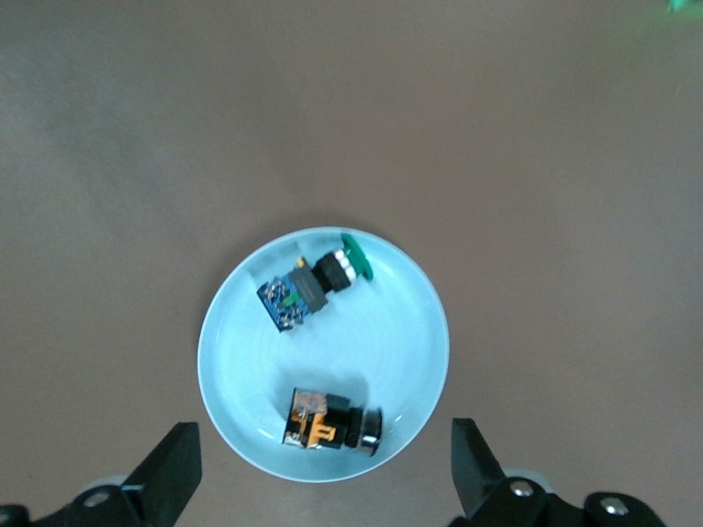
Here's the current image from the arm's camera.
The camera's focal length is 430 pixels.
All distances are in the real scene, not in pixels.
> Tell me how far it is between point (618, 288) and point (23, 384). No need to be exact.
~0.48 metres
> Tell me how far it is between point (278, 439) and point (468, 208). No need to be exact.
~0.24 metres
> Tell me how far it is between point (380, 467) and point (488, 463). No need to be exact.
~0.25 metres
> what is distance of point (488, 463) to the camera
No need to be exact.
It's about 0.12 metres away.
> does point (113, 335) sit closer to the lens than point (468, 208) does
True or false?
true
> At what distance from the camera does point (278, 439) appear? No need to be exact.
0.31 metres from the camera.
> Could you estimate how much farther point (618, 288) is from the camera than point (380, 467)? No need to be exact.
Depth difference is 0.06 metres.
